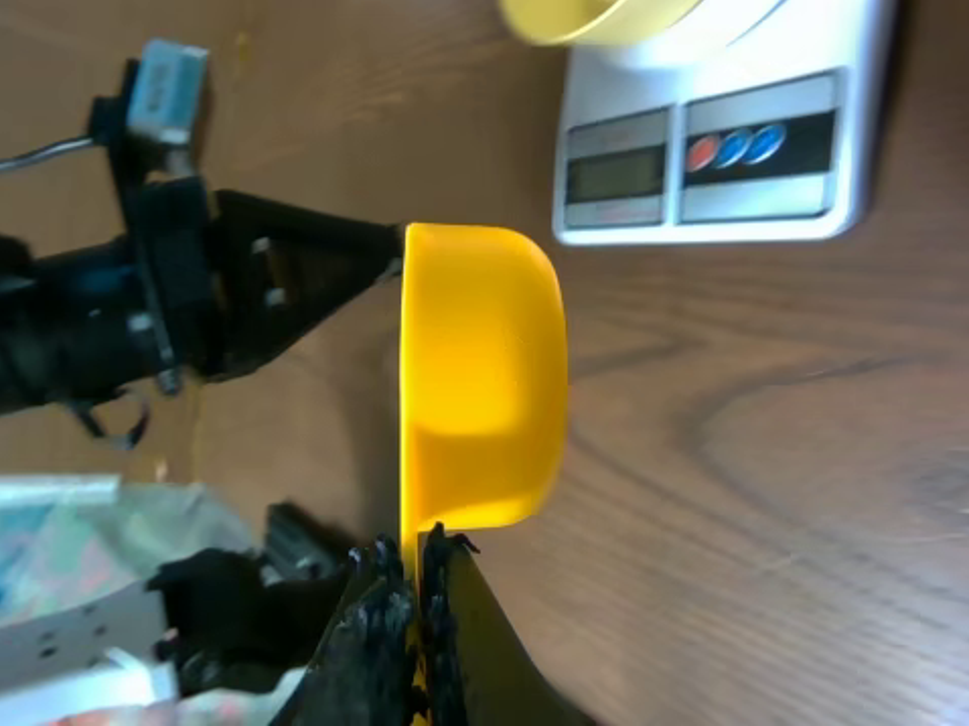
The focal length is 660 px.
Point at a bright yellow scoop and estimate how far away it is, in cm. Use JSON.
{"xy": [485, 339], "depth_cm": 10.1}
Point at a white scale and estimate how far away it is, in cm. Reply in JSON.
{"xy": [722, 114], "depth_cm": 28.4}
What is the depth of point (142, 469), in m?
0.976
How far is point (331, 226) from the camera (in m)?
0.269
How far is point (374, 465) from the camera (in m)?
0.547
